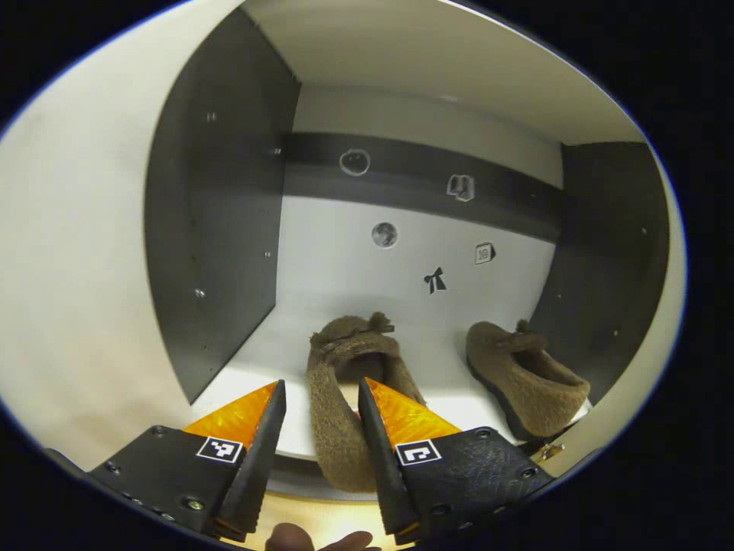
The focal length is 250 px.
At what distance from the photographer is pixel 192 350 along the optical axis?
157 millimetres

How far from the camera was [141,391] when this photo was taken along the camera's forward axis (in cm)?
9.0

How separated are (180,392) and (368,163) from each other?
36.8 centimetres

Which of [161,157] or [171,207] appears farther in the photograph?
[171,207]

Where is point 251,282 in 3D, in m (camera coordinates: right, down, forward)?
(-0.135, 0.009, 0.266)

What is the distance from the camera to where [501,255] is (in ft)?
1.156

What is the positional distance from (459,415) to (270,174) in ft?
1.231

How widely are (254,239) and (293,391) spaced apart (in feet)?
0.637

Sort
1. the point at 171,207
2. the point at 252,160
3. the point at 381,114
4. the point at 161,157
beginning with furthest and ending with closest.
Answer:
the point at 381,114
the point at 252,160
the point at 171,207
the point at 161,157

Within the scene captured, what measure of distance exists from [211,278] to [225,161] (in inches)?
4.70

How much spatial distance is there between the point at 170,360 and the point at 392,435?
163mm

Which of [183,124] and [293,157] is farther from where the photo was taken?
[293,157]

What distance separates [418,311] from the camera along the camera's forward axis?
37.0 cm

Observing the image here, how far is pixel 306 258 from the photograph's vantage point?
0.339m

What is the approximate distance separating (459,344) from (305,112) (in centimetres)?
46.1

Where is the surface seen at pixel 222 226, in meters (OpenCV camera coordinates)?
(-0.128, -0.051, 0.187)

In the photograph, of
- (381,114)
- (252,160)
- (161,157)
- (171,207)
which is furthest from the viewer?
(381,114)

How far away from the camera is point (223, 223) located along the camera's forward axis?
18.8 centimetres

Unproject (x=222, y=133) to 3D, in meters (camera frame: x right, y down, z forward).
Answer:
(-0.116, -0.139, 0.147)

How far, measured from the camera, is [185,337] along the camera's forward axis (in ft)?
0.485

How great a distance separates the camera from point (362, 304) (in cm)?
36.2

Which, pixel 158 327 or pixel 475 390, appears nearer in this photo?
pixel 158 327

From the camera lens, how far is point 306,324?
350 millimetres
